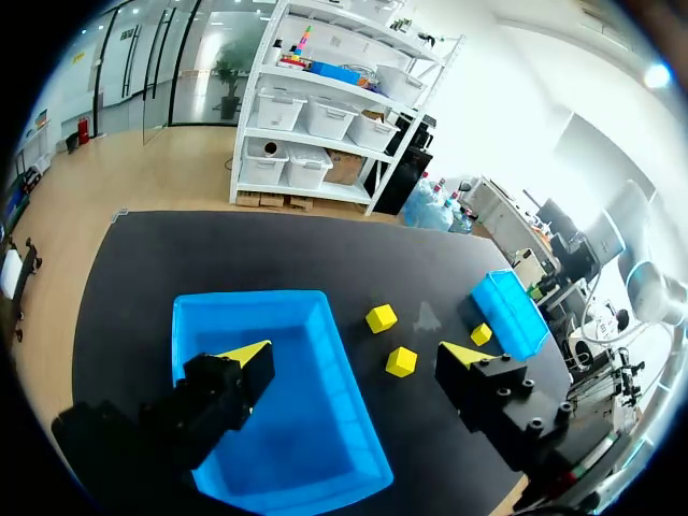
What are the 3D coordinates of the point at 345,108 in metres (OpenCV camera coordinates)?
(-0.060, -1.049, 1.278)

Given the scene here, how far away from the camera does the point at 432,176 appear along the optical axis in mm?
2535

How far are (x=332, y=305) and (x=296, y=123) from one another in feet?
4.758

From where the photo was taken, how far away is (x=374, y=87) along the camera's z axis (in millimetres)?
1193

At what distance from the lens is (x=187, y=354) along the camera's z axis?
0.178m

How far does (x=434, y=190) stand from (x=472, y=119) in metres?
1.348

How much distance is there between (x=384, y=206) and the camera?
1.928 metres

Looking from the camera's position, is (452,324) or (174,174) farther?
(174,174)

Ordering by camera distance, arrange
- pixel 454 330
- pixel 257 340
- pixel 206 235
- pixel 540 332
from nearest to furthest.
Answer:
pixel 257 340 < pixel 206 235 < pixel 454 330 < pixel 540 332

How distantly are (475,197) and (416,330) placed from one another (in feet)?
10.943

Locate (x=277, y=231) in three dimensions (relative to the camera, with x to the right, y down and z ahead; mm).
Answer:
(-137, -55, 386)

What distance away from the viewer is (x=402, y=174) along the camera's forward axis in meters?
1.705

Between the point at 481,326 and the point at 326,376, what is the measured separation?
0.331 metres

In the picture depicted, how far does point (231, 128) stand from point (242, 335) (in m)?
2.929

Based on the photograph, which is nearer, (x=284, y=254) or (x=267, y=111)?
(x=284, y=254)

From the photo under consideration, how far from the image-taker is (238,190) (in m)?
1.377

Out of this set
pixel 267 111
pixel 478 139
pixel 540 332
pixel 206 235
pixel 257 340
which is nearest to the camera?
pixel 257 340

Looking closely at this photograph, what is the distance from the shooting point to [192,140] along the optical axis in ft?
5.600

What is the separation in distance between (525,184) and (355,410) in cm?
409.5

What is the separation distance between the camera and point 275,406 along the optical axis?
206 mm

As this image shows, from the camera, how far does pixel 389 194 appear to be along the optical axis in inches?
71.99

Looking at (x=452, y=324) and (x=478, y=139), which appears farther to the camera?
(x=478, y=139)

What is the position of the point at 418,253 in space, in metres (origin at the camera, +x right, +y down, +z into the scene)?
(0.151, -0.022, 0.519)
